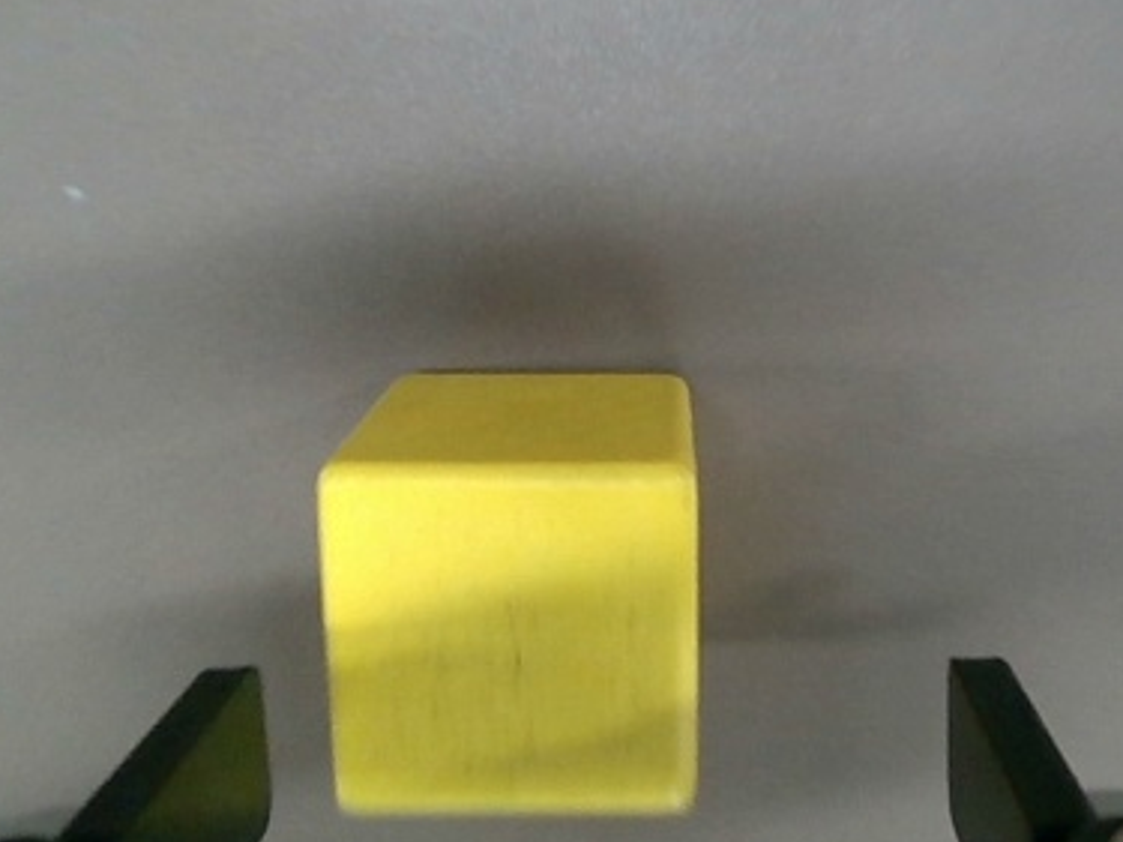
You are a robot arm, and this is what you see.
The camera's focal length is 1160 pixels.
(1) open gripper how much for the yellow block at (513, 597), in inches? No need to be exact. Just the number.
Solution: 2
